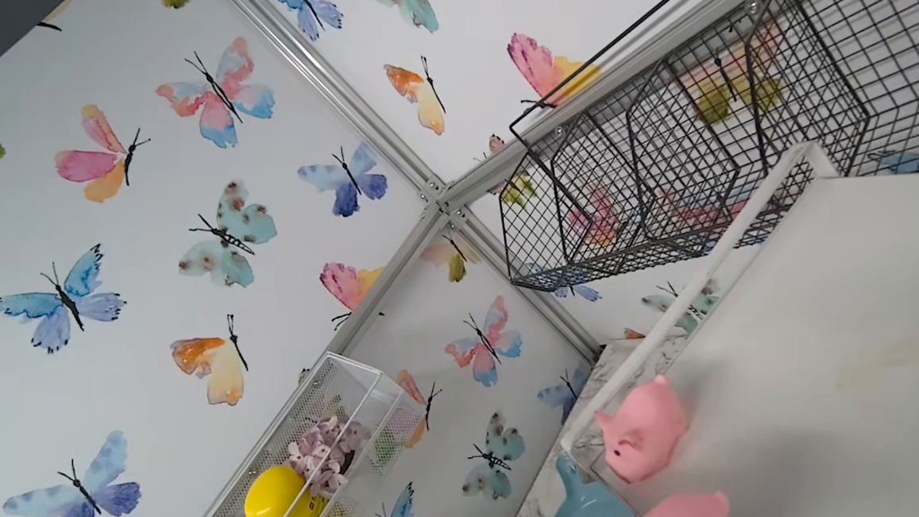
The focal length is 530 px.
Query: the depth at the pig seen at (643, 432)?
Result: 24.9 cm.
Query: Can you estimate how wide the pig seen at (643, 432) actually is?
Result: 4.1 cm.
